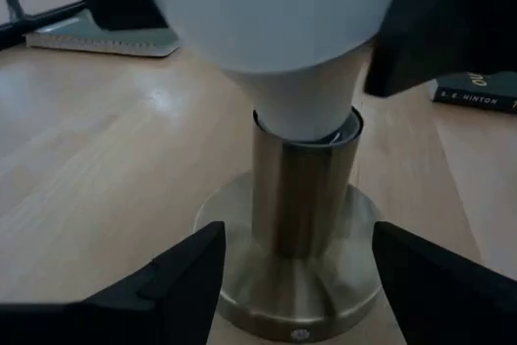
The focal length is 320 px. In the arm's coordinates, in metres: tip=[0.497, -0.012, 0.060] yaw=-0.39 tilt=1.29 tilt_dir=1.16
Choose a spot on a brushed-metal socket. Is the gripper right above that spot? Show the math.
Brushed-metal socket: at (298, 197)
Spot straight below the gripper: (285, 306)
Offset right in the picture ≈ 0.001 m
Offset up in the picture ≈ 0.018 m
Picture right, in the arm's axes = (cos(yaw), sin(yaw)) = (cos(-0.39), sin(-0.39)) = (0.925, -0.380)
Picture up, in the arm's axes = (-sin(yaw), cos(yaw)) = (0.380, 0.925)
Move = offset right × picture right + offset up × picture up = 0.001 × (0.925, -0.380) + 0.018 × (0.380, 0.925) = (0.008, 0.016) m
Goal = tip + move = (0.497, -0.012) + (0.008, 0.016) = (0.505, 0.004) m
Length of the move = √(0.008² + 0.016²) = 0.018 m
Lined up (within 0.02 m)? 0.018 < 0.02, so yes
